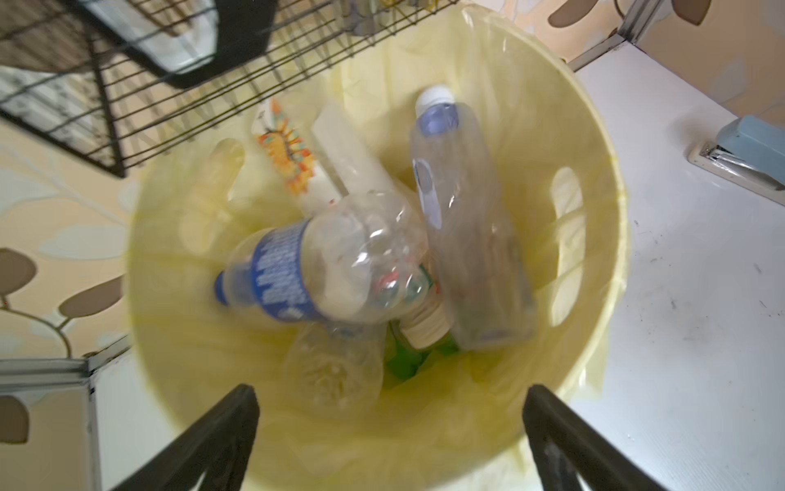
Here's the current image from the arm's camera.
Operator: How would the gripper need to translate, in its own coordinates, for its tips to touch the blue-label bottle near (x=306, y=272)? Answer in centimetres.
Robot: 4 cm left, 1 cm up, 6 cm forward
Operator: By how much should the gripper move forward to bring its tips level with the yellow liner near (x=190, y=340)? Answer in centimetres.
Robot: Around 6 cm
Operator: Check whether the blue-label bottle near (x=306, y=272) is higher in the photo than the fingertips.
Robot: Yes
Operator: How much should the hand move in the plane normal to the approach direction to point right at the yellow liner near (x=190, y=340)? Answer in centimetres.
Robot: 12 cm left, 3 cm down
